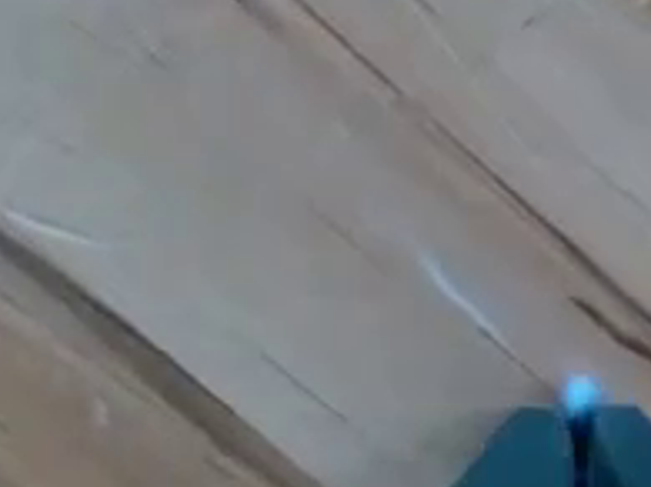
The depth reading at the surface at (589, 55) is 0.079 m.
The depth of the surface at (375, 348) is 0.090 m.
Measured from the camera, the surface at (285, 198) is 0.087 m away.
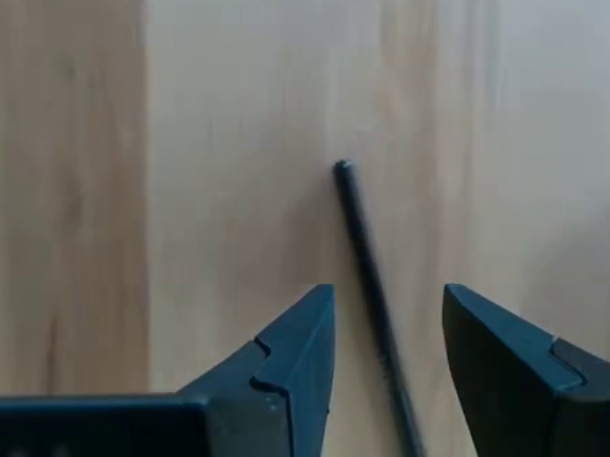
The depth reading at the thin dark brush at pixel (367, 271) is 0.109 m.
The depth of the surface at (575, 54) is 0.104 m.
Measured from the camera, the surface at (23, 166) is 0.109 m away.
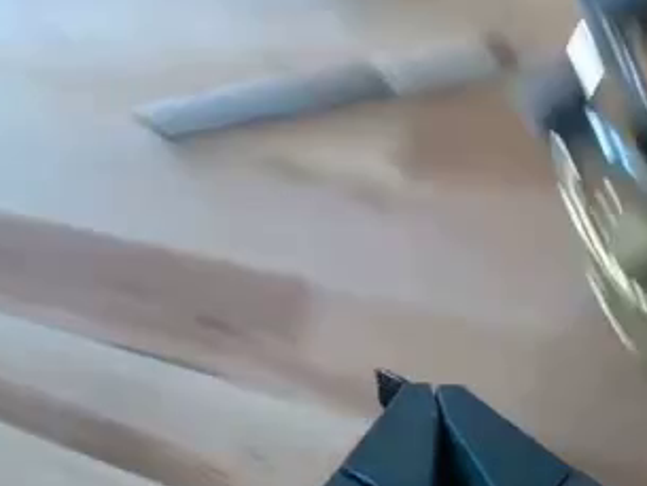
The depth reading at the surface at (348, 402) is 0.233 m.
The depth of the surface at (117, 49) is 0.320 m.
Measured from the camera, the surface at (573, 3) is 0.234 m away.
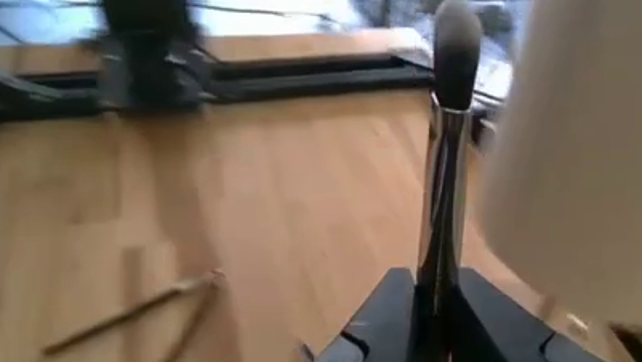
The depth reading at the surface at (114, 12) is 0.581 m.
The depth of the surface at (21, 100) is 0.623 m.
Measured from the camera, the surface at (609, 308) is 0.233 m away.
